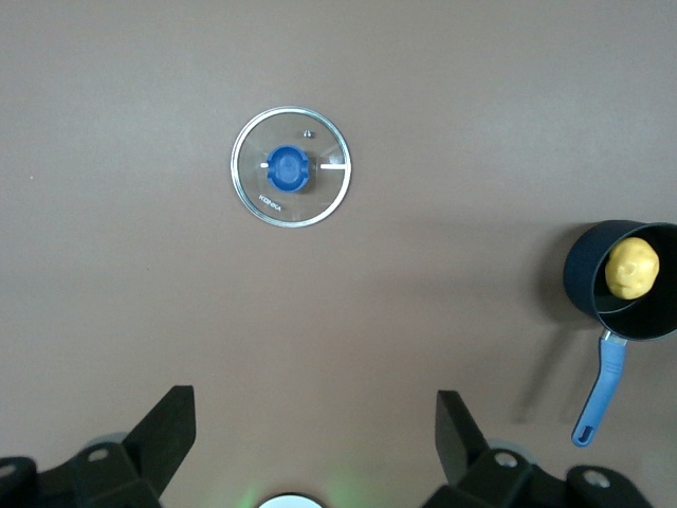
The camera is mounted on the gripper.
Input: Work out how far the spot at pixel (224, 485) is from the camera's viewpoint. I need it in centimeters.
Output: ~71.0cm
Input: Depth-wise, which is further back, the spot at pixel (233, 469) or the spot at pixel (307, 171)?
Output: the spot at pixel (233, 469)
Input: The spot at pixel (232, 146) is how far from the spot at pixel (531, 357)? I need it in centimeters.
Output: ~58.0cm
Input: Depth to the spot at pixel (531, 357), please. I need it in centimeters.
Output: ~67.5cm
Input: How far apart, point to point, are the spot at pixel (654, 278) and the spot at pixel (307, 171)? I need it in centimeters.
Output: ~51.6cm
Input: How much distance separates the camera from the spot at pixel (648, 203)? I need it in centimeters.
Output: ~62.6cm
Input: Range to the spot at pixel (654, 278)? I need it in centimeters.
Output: ~58.3cm
